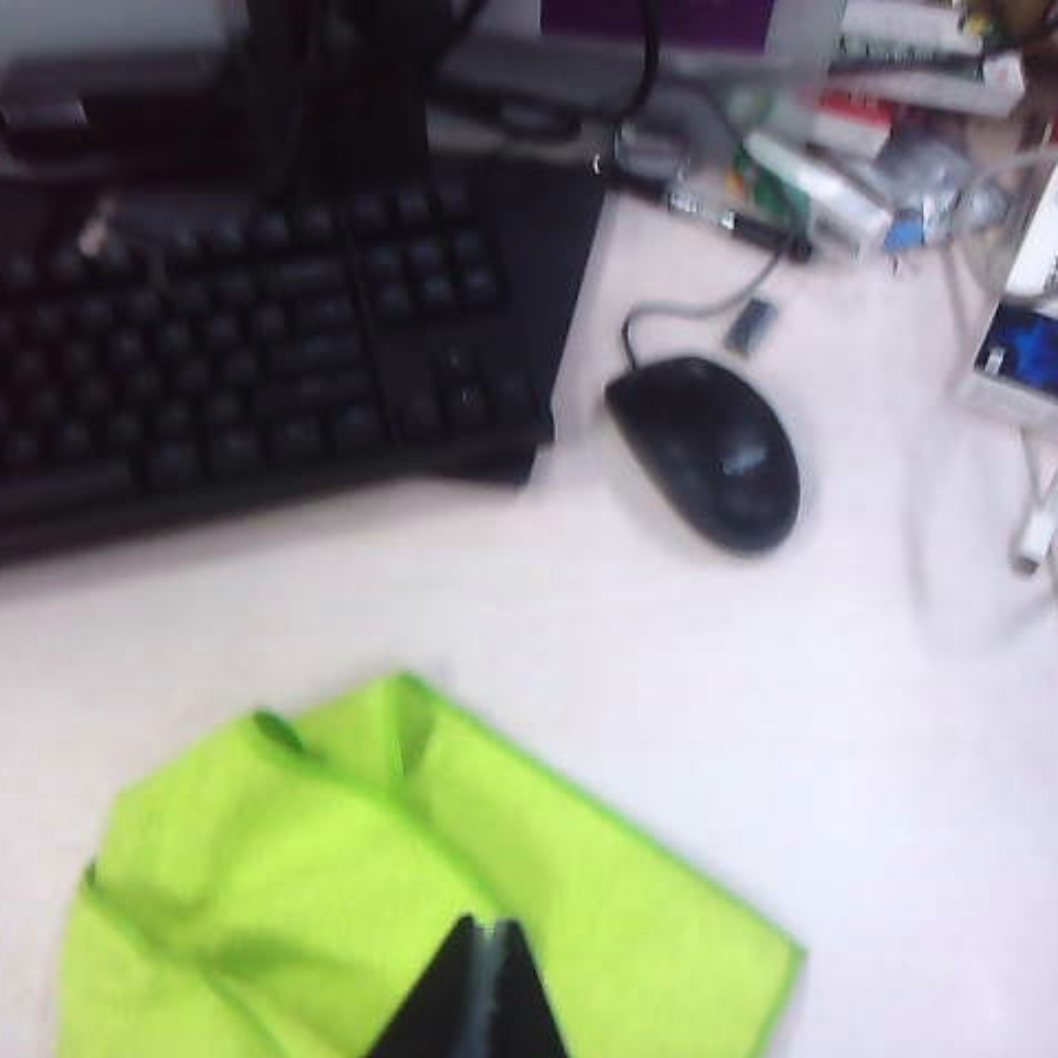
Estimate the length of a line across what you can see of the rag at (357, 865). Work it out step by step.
Physical size ≈ 20.4 cm
Edges: (89, 865), (691, 865)
Size in pixels = 691 - 89 = 602 px
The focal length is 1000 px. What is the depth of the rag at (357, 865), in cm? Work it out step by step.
Depth = focal length × physical size / size in pixels = 1000 × 20.4 / 602 = 33.9 cm
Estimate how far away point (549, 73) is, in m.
0.510
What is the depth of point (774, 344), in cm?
49.9
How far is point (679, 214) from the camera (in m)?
0.545
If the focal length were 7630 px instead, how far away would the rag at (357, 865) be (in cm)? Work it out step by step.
Depth = focal length × physical size / size in pixels = 7630 × 20.4 / 602 = 258.6 cm
